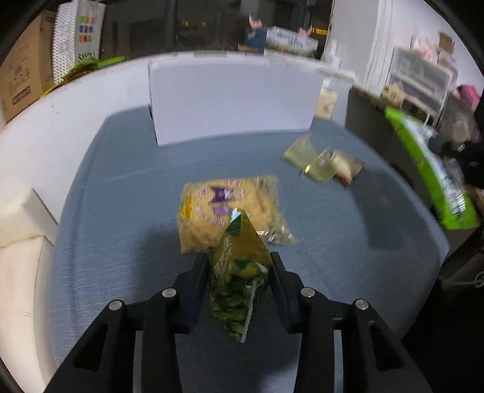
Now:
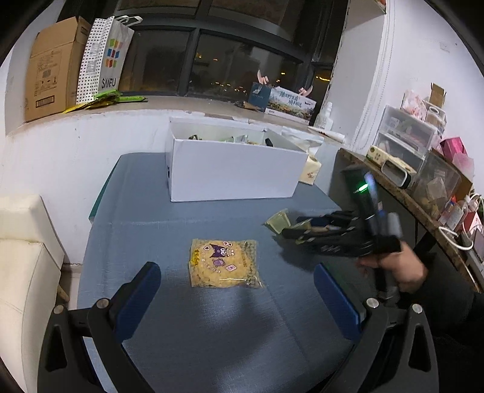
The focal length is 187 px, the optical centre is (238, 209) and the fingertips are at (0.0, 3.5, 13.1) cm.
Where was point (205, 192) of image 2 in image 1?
[200, 127]
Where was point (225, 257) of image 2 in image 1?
[232, 200]
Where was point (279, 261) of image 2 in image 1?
[312, 203]
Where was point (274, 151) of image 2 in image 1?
[282, 75]
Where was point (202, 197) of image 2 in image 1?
[197, 135]
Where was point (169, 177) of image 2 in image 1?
[153, 119]
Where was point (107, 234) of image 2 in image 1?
[80, 199]
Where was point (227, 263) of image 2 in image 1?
[234, 209]
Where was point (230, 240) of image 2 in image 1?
[237, 177]
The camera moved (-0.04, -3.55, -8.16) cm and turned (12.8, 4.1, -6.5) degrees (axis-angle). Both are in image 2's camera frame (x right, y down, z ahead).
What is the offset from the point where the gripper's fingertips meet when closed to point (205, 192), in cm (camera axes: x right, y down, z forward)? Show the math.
In image 1: (200, 127)
Lens distortion: too large to triangulate
Depth ≈ 34.2 cm
Right of the camera = (x - centre x) * depth / focal length = (205 - 238) * 34.2 / 187 = -6.0 cm
Down from the camera = (y - centre y) * depth / focal length = (192 - 209) * 34.2 / 187 = -3.1 cm
From the fingertips = (right, down, depth) - fingertips = (-6.0, -3.1, 34.2) - (0.0, 3.5, 13.1) = (-6.0, -6.6, 21.1) cm
Would the fingertips close on that exact spot? no
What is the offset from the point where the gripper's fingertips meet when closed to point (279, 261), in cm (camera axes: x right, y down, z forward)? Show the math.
In image 1: (312, 203)
Lens distortion: small
With the camera's turn undone = (312, 203) rotated by (-12.8, -4.1, 6.5) degrees = (296, 253)
Parallax in x = 296 - 279 = 17 px
Pixels from centre = 296 - 238 = 58 px
Depth = (focal length * move right - pixels from centre * move ahead) / parallax = (187 * (-0.04) - 58 * (-8.16)) / 17 = (-7.48 - (-473.28)) / 17 = 465.8 / 17 = 27.4 cm
Right of the camera ≈ 6.3 cm
Down from the camera ≈ 8.1 cm
From the fingertips = (right, down, depth) - fingertips = (6.3, 8.1, 27.4) - (0.0, 3.5, 13.1) = (6.3, 4.6, 14.3) cm
Would the fingertips close on that exact spot? no
